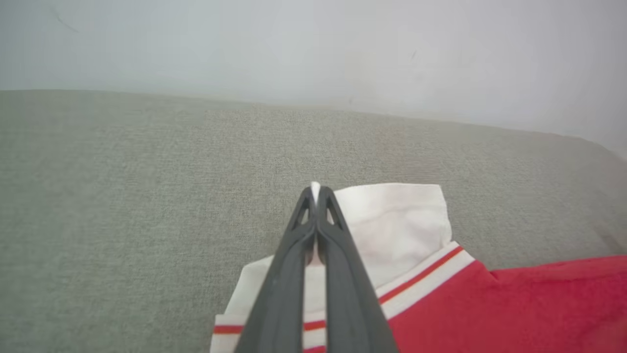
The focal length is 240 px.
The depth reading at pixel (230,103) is 26 cm.
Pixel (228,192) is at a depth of 17 cm.
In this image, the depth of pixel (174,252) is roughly 14 cm.
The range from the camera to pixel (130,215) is 15 cm.
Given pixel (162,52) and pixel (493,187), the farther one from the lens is pixel (162,52).
